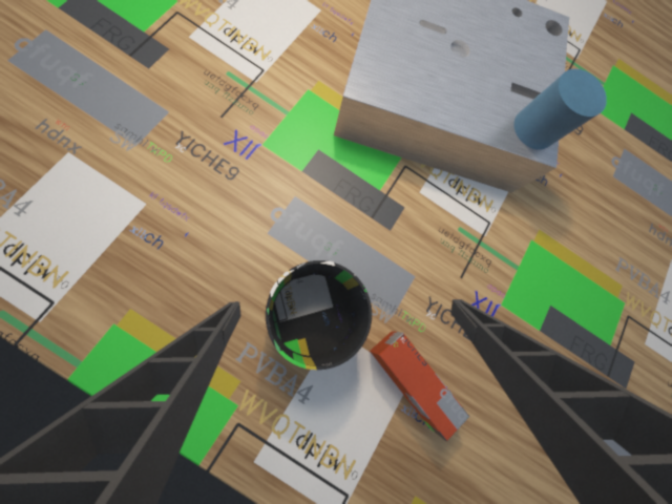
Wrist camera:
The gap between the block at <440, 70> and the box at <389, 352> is 189 millimetres.
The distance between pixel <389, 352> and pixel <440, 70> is 274 millimetres.
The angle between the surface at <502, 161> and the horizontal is 90°.
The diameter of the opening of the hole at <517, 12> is 13 millimetres.
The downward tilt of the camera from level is 75°.
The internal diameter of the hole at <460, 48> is 21 millimetres.
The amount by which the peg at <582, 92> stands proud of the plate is 52 millimetres.
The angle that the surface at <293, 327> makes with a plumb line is 90°.
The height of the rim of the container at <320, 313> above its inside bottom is 66 millimetres.
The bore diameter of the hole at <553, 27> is 21 millimetres.
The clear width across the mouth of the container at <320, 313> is 76 millimetres.
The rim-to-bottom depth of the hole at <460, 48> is 5 millimetres.
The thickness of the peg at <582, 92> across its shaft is 45 millimetres.
